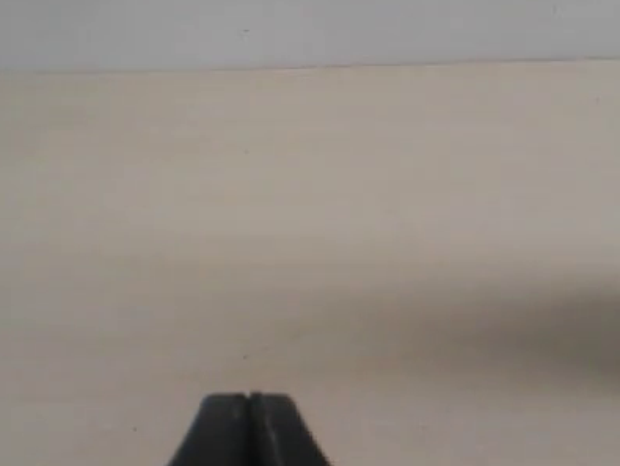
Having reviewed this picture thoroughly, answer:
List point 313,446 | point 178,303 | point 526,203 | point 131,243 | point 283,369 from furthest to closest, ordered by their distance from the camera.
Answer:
point 526,203 > point 131,243 > point 178,303 > point 283,369 > point 313,446

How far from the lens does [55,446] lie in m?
0.322

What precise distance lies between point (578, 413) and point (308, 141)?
0.274 meters

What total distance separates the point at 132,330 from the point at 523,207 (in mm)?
247

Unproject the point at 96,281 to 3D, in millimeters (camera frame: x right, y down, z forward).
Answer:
(-117, 27, 414)

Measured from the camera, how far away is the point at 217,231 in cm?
45.5

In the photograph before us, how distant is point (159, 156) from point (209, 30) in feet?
0.490

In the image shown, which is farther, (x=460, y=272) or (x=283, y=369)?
(x=460, y=272)

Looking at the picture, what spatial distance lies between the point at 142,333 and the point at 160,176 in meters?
0.154

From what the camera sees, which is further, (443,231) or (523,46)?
(523,46)

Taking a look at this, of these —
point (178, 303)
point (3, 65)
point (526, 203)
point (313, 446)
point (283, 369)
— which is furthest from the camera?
point (3, 65)

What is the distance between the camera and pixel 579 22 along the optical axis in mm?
643

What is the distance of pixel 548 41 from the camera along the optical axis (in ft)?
2.133

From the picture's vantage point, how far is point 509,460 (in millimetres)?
325

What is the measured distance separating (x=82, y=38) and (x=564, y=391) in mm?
464

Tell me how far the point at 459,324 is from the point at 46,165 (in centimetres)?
29.7

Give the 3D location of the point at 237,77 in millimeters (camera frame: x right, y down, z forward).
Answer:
(-60, -129, 639)

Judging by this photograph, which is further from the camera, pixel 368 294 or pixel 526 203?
pixel 526 203

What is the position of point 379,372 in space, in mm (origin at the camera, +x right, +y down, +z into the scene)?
(32, 65, 363)

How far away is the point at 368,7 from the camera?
62.4 cm

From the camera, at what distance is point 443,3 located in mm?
626

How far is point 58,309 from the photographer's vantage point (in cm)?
39.4

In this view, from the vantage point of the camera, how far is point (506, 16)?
636 millimetres
